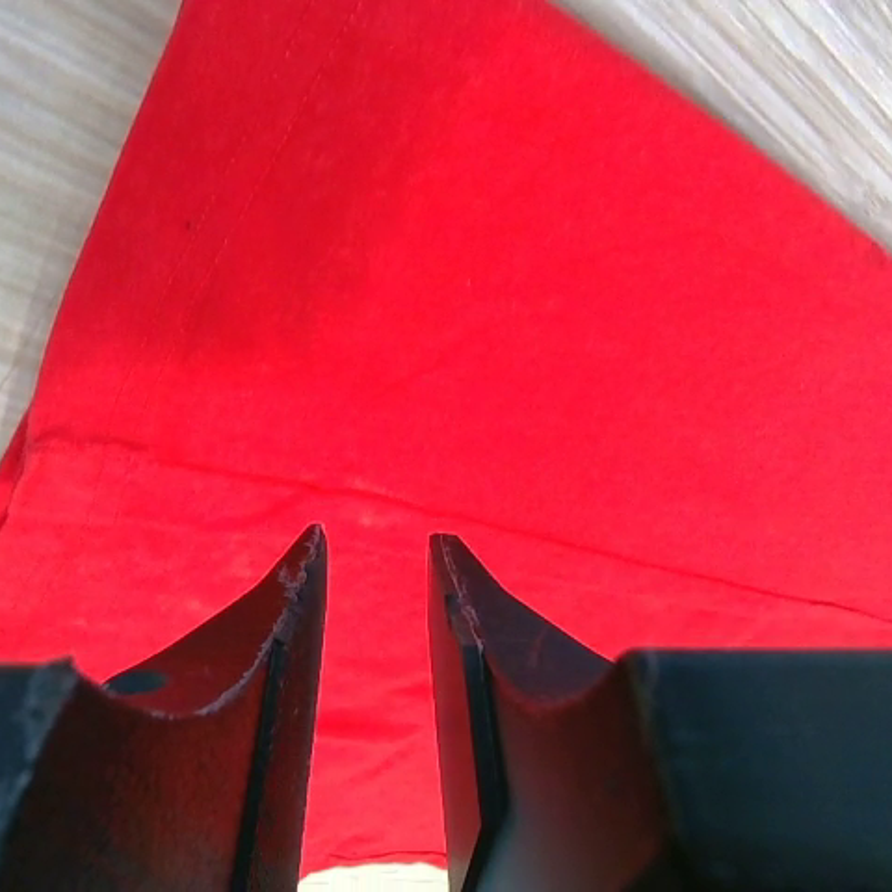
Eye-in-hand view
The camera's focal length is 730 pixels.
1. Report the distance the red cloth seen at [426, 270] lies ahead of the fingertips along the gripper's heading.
5.4 centimeters
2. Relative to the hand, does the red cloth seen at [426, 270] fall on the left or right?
right
